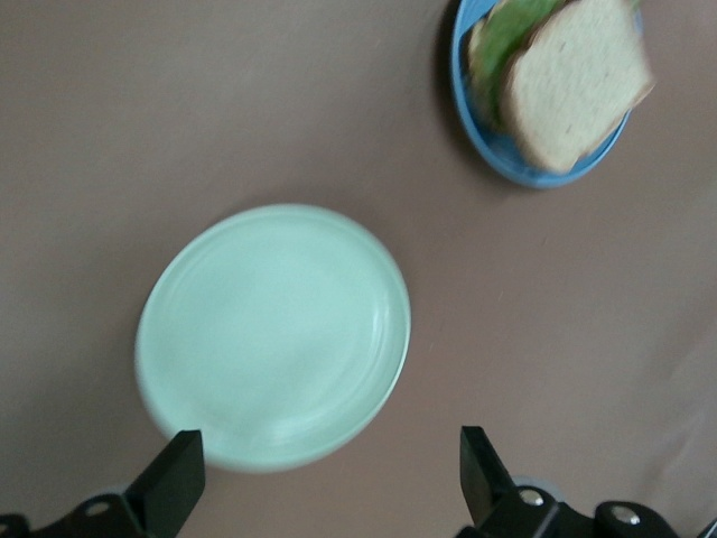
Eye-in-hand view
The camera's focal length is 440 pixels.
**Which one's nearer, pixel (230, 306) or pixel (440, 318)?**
pixel (230, 306)

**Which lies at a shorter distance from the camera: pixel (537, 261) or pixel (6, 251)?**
pixel (6, 251)

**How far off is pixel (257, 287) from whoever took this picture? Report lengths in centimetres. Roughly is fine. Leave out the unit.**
32

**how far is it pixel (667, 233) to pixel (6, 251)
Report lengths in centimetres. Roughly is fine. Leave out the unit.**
61

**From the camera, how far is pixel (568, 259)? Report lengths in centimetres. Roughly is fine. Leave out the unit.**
44

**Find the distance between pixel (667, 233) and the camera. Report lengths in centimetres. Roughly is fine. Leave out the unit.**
49

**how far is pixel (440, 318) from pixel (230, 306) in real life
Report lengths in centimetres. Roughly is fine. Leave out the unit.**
19

